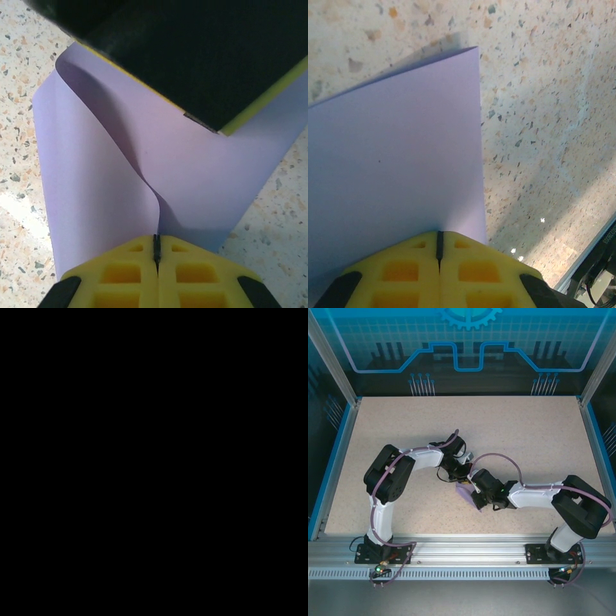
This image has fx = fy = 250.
wrist cam up-down from the gripper's centerline to the sheet seen at 372,167: up: 0.04 metres
the sheet seen at 372,167 left-right relation to gripper: left
